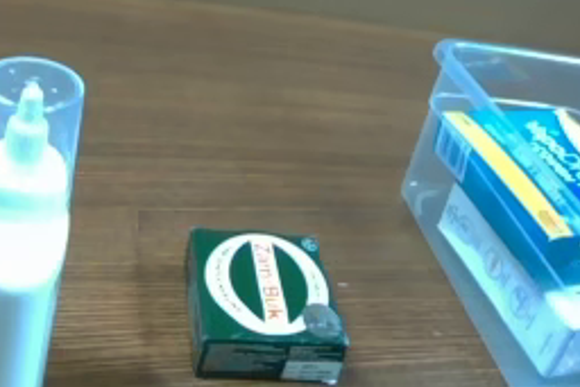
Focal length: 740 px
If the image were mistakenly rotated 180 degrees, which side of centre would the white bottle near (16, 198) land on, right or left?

Right

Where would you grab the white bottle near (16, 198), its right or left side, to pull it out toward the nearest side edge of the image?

Left

